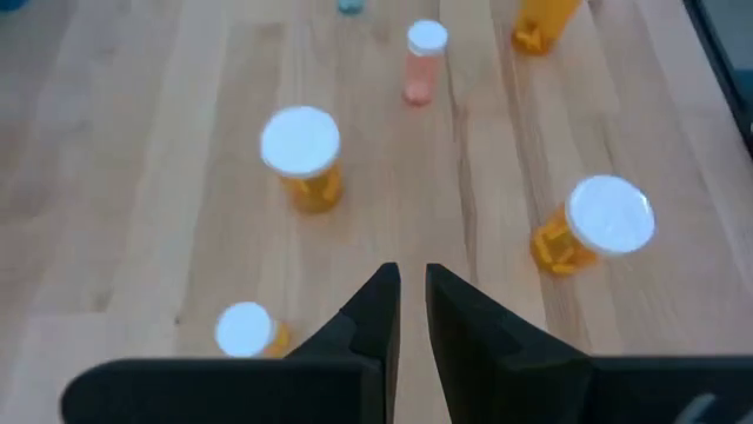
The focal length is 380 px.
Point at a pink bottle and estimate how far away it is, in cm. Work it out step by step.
Pixel: (427, 33)
Edge pixels: (407, 61), (441, 64)
Size in the image = √((441 - 407)² + (64 - 61)²) = 34 px
True size ≈ 2.4 cm
Depth = focal length × true size / size in the image = 380 × 2.4 / 34 = 26.8 cm
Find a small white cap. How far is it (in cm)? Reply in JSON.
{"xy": [610, 212], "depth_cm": 20.1}
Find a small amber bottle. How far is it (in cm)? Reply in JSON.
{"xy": [534, 41], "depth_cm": 31.9}
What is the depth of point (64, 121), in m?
0.293
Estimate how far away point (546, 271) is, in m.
0.256
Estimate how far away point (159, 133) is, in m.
0.291
